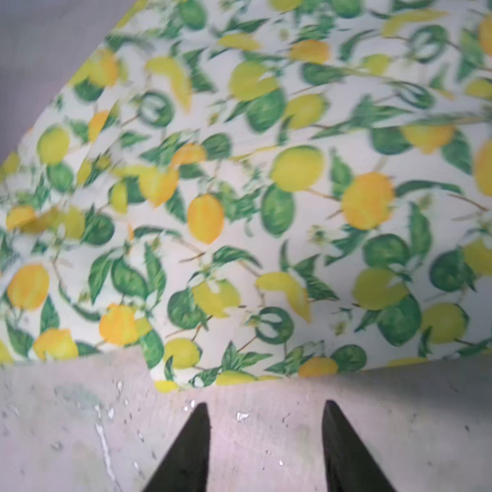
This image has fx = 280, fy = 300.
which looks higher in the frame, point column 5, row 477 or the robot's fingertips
In the frame, the robot's fingertips appear higher than point column 5, row 477.
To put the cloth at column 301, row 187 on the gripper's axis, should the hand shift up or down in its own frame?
Move the gripper up.
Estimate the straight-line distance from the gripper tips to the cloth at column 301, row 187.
Estimated at 9.2 cm.
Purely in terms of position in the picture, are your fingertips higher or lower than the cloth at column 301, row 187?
The fingertips are lower in the picture.
